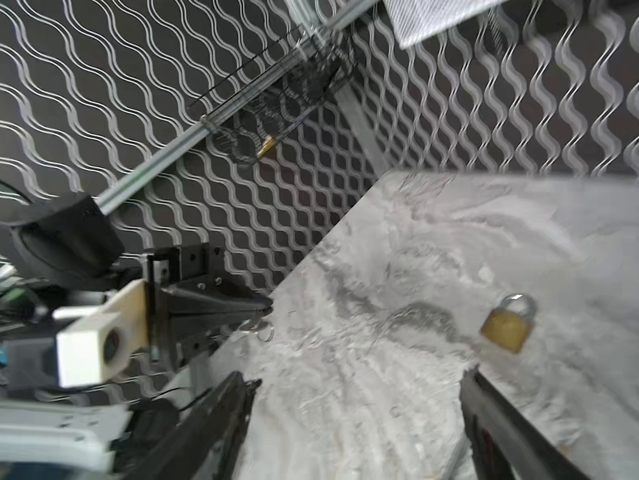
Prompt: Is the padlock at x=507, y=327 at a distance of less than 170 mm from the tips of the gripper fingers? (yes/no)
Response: no

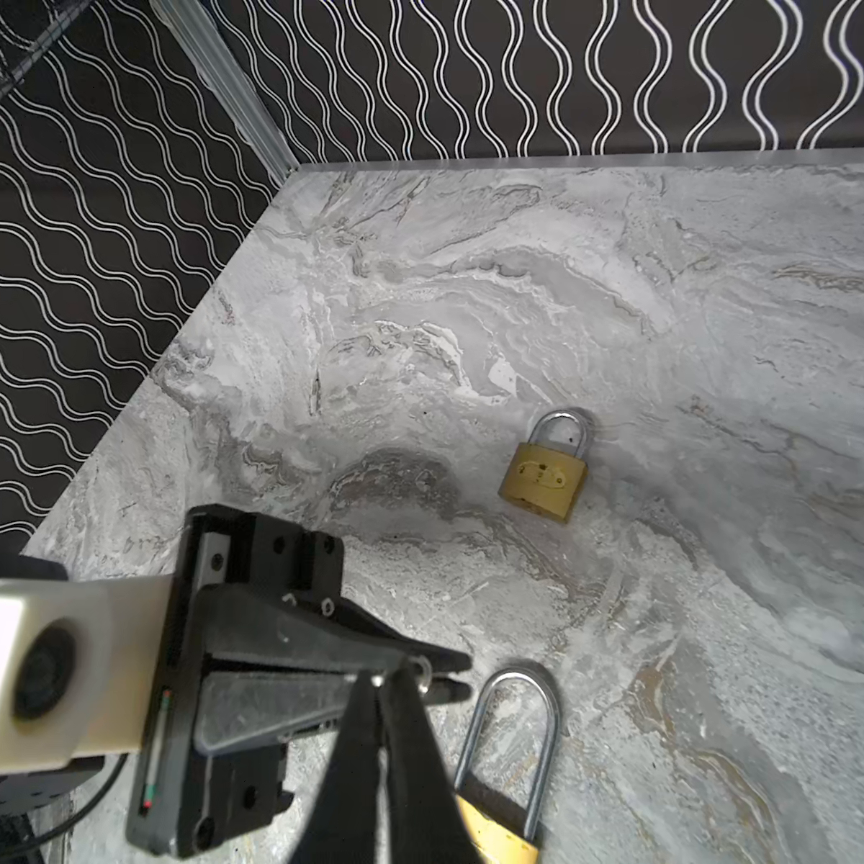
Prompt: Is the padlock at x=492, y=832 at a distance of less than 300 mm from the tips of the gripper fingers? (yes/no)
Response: yes

